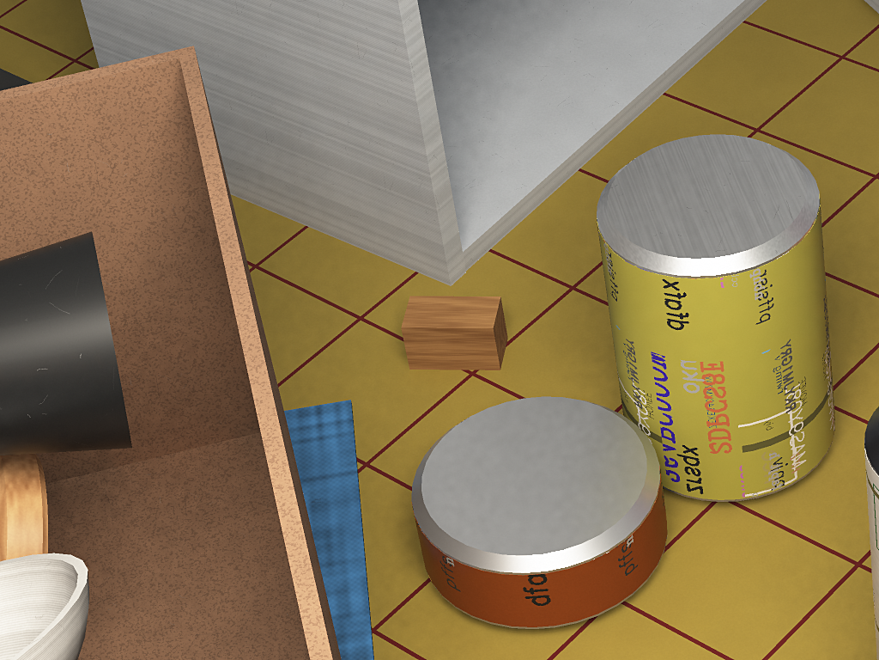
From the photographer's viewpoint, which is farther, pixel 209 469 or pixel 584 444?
pixel 209 469

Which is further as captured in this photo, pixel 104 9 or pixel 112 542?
pixel 104 9

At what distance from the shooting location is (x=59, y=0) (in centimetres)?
125.3

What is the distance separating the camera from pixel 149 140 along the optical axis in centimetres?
90.9

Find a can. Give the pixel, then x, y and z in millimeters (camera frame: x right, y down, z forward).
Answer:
(540,512), at (34, 61, 903)

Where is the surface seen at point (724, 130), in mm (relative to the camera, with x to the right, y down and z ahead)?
(116, -81, 1105)

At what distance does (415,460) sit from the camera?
983 mm

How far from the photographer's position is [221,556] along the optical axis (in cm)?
95.2

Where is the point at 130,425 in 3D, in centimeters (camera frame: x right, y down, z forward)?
(-11.2, 3.5, 98.5)

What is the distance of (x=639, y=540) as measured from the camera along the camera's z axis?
0.90 m

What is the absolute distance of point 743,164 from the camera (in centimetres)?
90.7

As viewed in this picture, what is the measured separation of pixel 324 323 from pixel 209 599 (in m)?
0.15

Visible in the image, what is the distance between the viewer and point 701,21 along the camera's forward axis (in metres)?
1.15

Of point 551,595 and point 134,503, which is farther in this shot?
point 134,503

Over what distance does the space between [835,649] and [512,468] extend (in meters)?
0.12

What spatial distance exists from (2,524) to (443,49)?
1.299 ft

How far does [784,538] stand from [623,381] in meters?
0.08

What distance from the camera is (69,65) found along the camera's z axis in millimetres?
1211
